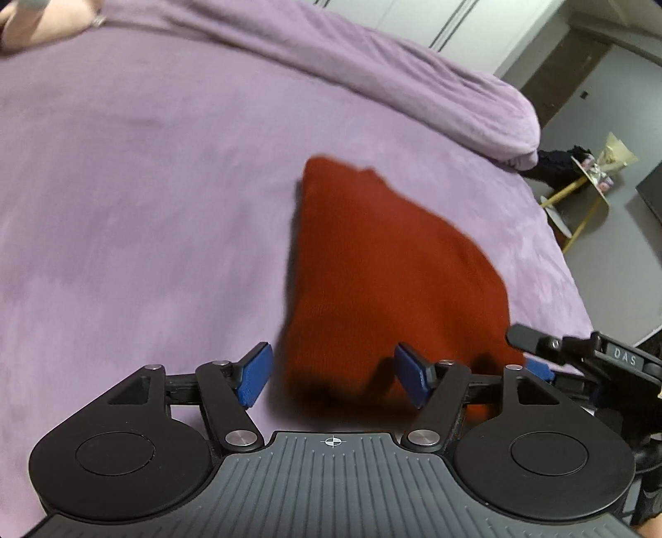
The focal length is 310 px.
How far into the scene is the bunched purple duvet at [414, 82], counting from the camera? In cm, please.
Answer: 64.9 centimeters
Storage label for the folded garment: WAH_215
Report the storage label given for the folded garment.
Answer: The storage label for the folded garment is WAH_215.
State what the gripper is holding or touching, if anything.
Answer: Nothing clearly gripped; its fingers are by the dark red fabric
Okay, the dark red knitted garment at [385, 265] versus the surface at [170, 65]: which one's closer to the camera?
Answer: the dark red knitted garment at [385, 265]
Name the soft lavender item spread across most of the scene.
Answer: A purple bedspread or blanket
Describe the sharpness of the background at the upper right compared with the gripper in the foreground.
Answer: The background is softer and less sharp
